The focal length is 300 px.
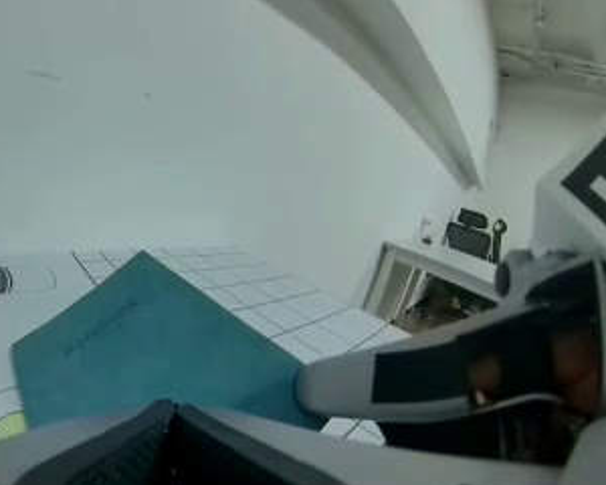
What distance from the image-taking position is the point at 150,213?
517 mm

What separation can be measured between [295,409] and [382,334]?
0.370m

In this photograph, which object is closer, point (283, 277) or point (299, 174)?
point (283, 277)

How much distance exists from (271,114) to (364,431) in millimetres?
667

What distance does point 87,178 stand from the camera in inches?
15.61

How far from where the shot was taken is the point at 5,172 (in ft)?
0.926

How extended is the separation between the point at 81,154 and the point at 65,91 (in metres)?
0.102

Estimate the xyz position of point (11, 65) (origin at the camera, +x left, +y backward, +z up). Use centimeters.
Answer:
(36.3, -25.1, 26.0)

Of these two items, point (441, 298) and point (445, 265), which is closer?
point (445, 265)

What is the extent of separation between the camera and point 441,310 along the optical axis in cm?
341.6

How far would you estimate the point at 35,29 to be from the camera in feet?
0.864

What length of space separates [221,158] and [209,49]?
0.731 ft

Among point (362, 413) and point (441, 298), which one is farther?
point (441, 298)

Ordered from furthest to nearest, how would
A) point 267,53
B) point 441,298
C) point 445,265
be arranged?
1. point 441,298
2. point 445,265
3. point 267,53

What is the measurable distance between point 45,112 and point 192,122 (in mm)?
277

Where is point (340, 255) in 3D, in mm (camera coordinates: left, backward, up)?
(-149, -1284, -51)

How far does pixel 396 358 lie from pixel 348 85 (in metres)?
1.021

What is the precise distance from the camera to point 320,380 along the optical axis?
135 millimetres

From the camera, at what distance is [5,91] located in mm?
254

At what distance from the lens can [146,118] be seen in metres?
0.456

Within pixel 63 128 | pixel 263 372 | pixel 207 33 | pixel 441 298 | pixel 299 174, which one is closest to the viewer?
pixel 263 372

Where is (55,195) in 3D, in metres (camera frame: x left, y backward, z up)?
(0.366, -0.356, 0.080)

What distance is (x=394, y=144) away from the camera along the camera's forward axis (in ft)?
4.734
